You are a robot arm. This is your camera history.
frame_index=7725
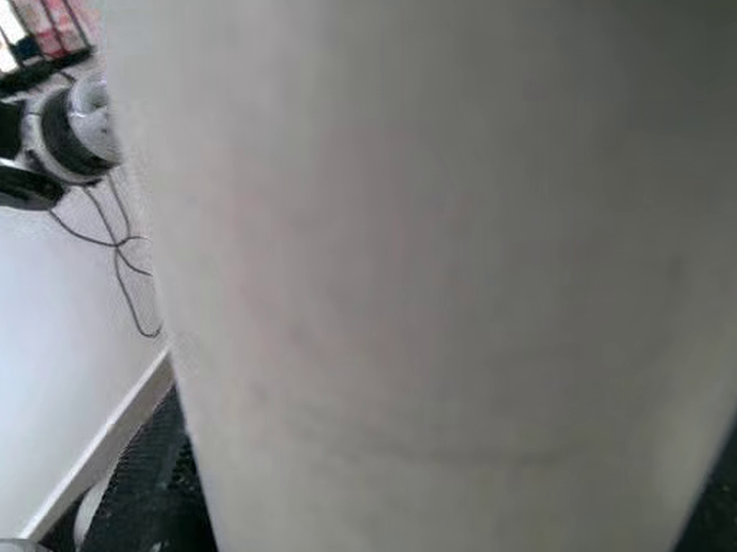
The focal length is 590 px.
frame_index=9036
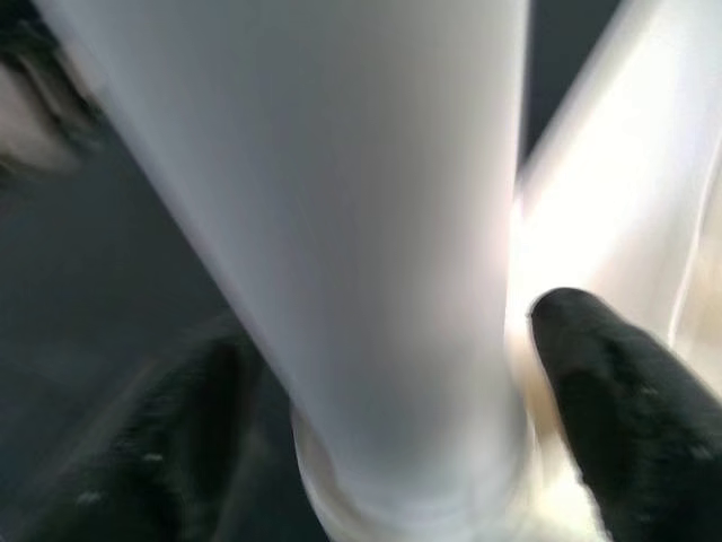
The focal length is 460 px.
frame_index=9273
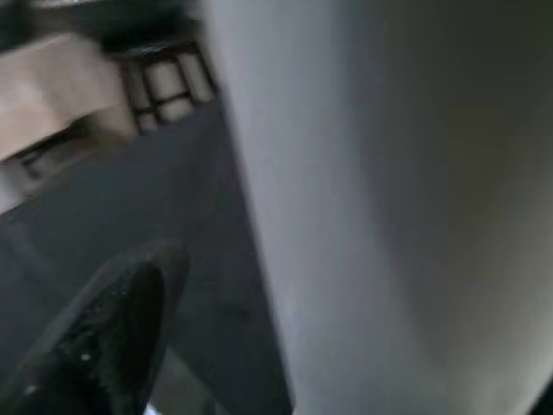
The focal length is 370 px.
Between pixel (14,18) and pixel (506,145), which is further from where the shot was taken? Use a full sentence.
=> Of pixel (506,145) and pixel (14,18), the camera is farther from pixel (14,18).
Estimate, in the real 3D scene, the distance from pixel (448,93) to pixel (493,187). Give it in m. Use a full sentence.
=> The straight-line distance between pixel (448,93) and pixel (493,187) is 0.03 m.
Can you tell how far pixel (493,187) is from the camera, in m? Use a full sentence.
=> The z-distance from the camera to pixel (493,187) is 0.07 m.
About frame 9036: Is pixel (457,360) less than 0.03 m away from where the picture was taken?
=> no
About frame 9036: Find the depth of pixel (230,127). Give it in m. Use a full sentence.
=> The distance from the camera to pixel (230,127) is 0.06 m.
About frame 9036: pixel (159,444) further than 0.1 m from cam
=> no
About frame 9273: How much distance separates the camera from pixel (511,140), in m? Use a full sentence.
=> Relative to the camera, pixel (511,140) sits at a depth of 0.06 m.
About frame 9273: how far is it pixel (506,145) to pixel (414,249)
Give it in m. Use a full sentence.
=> The distance of pixel (506,145) from pixel (414,249) is about 0.03 m.
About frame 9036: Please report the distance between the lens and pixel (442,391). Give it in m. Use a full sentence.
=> The camera is separated from pixel (442,391) by 0.08 m.
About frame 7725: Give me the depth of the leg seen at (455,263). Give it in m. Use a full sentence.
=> Along the camera's viewing axis, the leg seen at (455,263) is 0.05 m out.
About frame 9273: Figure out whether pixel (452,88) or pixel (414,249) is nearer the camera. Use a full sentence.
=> When pixel (414,249) and pixel (452,88) are compared by distance to the camera, the closer is pixel (452,88).
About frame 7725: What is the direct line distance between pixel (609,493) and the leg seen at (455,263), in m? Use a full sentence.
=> In the real scene, pixel (609,493) and the leg seen at (455,263) are separated by 0.03 m, point to point.
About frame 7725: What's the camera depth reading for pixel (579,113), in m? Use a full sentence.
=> Pixel (579,113) sits 0.04 m from the camera.
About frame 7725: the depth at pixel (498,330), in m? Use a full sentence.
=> The estimated depth of pixel (498,330) from the camera is 0.05 m.
